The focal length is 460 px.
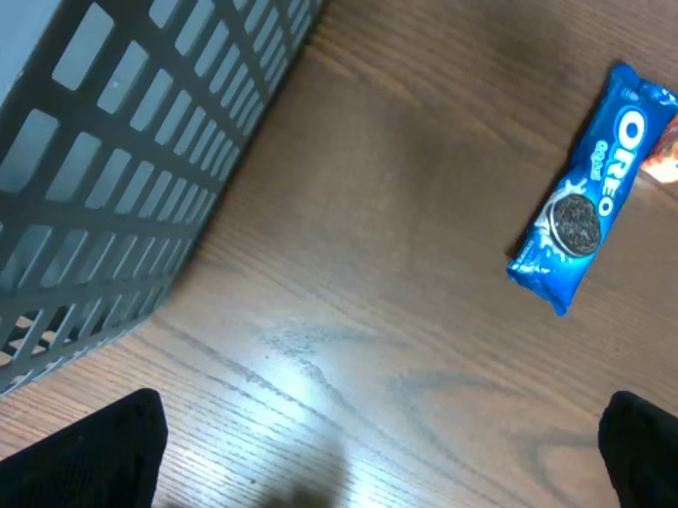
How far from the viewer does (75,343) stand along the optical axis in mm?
249

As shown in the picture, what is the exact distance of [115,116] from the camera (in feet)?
0.56

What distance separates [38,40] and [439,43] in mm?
320

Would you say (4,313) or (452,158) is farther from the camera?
(452,158)

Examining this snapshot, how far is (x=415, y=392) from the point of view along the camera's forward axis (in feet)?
1.18

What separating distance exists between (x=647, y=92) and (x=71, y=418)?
1.698 ft

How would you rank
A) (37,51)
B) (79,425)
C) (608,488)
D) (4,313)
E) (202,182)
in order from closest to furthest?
(79,425) < (37,51) < (4,313) < (202,182) < (608,488)

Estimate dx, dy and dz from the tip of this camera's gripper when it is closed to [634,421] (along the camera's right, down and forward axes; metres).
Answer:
(0.046, -0.004, -0.017)

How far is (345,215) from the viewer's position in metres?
0.37

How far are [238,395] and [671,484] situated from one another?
0.33 metres

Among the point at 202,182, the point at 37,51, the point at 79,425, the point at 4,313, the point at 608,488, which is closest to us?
the point at 79,425

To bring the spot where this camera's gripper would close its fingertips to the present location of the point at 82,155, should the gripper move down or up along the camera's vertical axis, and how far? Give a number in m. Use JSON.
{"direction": "up", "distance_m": 0.068}

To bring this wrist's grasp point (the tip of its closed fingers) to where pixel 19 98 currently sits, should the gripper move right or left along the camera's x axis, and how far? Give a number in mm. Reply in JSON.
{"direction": "left", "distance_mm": 89}

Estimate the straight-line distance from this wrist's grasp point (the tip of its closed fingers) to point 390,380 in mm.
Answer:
275

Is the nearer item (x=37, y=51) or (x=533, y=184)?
(x=37, y=51)

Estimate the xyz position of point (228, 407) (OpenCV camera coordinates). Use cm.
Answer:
(-8.5, 12.0, 36.6)

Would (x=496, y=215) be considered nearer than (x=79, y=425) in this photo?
No

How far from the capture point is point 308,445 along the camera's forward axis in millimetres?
361

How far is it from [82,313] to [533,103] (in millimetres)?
349

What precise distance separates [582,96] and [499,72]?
73 millimetres

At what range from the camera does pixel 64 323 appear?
0.22 m

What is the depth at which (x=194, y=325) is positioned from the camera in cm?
37.0

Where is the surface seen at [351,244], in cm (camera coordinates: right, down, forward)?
(1.0, -0.7, 36.7)

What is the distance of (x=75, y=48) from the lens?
135 millimetres

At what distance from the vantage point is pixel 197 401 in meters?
0.37

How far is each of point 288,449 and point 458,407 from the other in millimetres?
137

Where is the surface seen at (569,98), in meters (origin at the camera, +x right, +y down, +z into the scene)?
(0.191, -0.130, 0.363)
